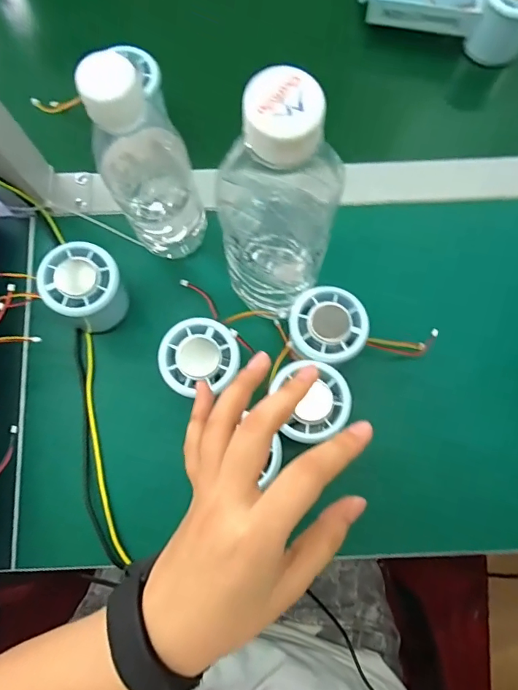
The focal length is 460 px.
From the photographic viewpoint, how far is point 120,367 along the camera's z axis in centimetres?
39.8

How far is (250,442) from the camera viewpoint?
0.748 ft

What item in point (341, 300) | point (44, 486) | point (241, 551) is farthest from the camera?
point (44, 486)

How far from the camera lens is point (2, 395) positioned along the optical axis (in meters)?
0.366

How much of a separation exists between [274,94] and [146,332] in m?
0.267

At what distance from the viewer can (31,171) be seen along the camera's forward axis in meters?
0.376

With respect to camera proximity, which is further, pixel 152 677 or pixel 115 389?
pixel 115 389

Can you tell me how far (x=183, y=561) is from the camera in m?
0.222

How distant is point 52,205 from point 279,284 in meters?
0.228

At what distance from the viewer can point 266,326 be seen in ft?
1.278

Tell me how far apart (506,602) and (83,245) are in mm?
537

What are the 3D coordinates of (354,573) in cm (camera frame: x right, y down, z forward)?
(11.0, 26.5, 52.5)

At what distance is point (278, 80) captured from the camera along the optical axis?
17.9 cm

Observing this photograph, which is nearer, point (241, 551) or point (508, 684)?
point (241, 551)

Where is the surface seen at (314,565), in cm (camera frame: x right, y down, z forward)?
(2.8, 11.3, 23.2)

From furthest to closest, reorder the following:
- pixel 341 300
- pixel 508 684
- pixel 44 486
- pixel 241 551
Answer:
pixel 508 684
pixel 44 486
pixel 341 300
pixel 241 551

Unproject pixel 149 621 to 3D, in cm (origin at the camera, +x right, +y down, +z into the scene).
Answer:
(-5.4, 13.7, 22.5)

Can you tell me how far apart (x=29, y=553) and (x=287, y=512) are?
0.855 ft

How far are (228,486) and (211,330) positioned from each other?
0.455 feet

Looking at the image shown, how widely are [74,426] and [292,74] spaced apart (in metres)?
0.344

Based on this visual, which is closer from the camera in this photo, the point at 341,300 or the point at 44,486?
the point at 341,300

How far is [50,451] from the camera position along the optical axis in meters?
0.394

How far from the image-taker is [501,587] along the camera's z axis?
0.479 meters
